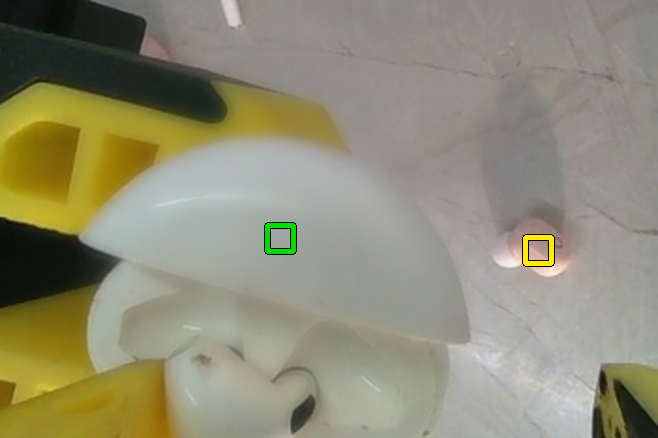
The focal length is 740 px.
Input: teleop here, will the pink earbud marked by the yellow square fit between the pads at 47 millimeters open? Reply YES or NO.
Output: YES.
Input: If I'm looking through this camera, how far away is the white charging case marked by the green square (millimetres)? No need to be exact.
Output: About 80 millimeters.
